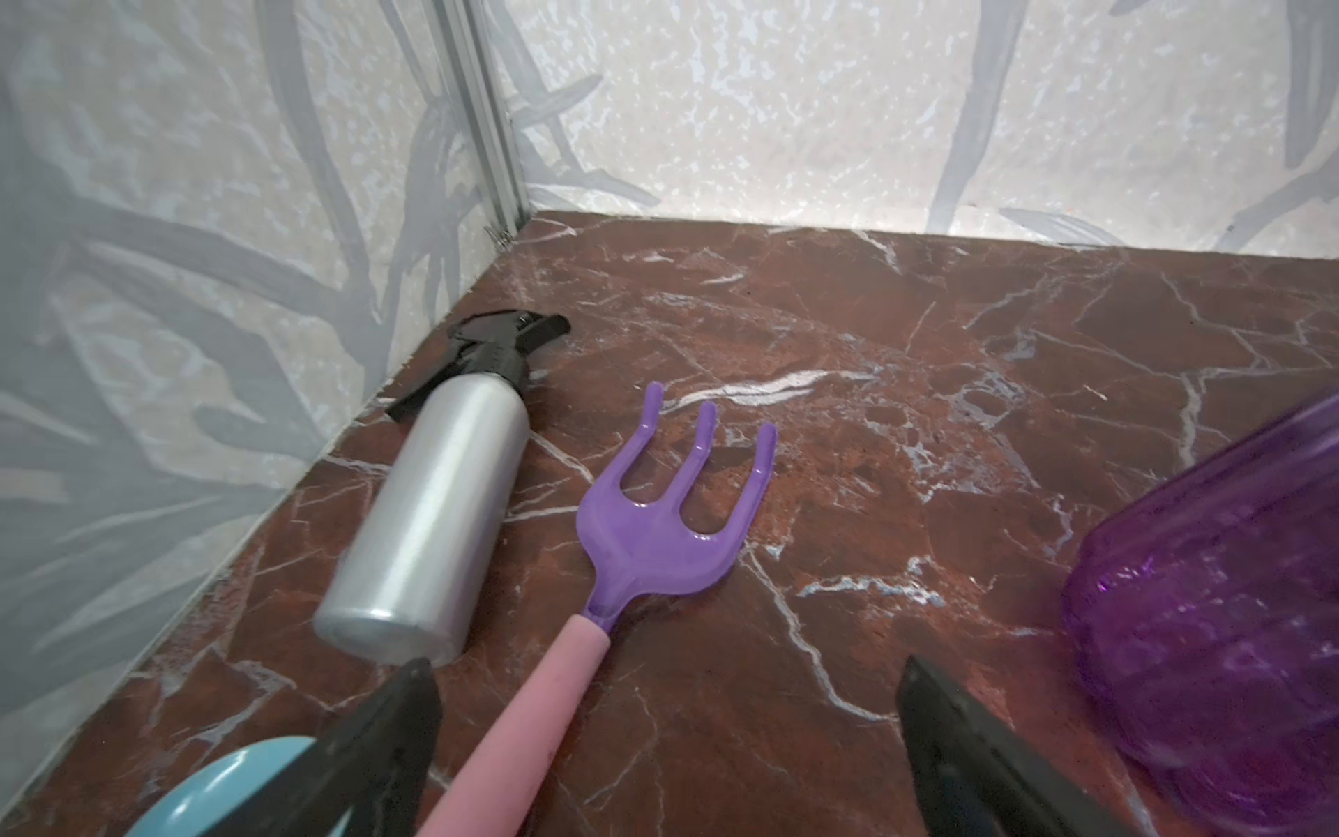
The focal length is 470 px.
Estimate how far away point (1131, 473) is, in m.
0.21
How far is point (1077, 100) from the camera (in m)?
0.33
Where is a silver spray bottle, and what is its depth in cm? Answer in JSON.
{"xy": [434, 508], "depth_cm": 17.6}
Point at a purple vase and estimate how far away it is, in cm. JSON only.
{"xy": [1218, 616], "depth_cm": 11.7}
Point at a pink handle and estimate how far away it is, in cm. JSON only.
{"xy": [536, 716], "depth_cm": 14.8}
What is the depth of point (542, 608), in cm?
18.8
